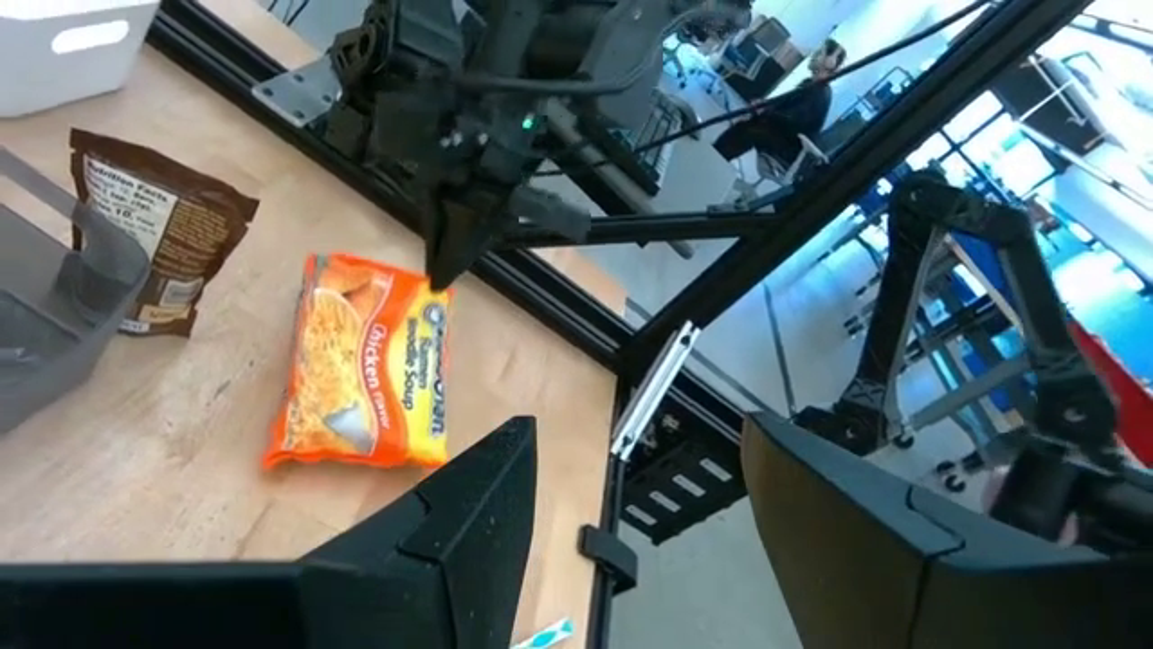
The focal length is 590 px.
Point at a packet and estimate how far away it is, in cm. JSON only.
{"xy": [363, 411], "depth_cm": 36.3}
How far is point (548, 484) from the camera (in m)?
0.478
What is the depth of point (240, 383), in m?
0.363
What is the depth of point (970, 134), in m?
4.053
